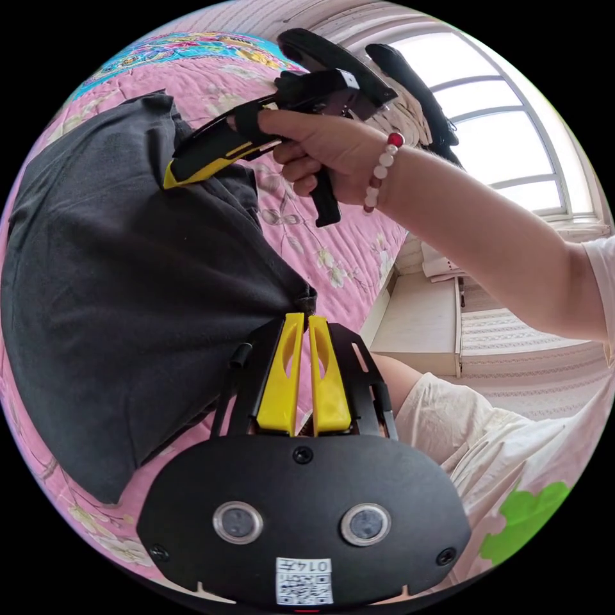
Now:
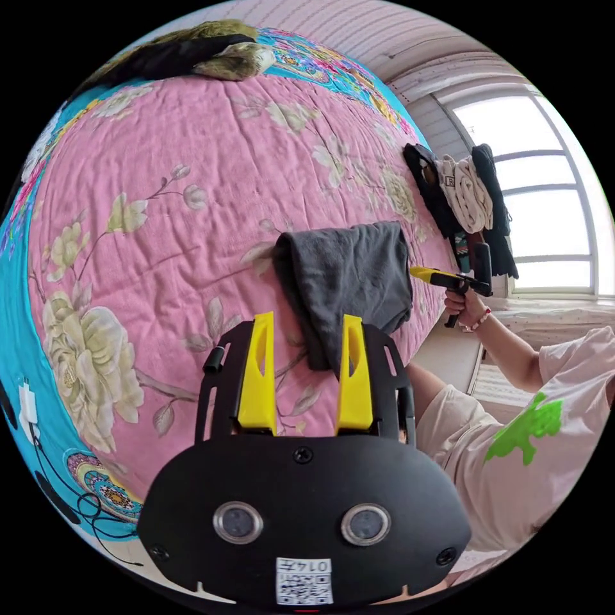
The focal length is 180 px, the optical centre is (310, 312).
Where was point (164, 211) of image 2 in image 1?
out of view
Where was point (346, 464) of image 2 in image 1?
on the gripper
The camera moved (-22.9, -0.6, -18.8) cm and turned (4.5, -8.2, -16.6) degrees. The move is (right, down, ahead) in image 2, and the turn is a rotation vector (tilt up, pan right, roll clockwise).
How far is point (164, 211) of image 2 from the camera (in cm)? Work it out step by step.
In image 1: out of view, so can't triangulate
Depth ≈ 13.7 cm
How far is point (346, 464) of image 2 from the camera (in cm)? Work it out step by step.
In image 1: it moves with the camera, so can't triangulate
Depth ≈ 4.2 cm
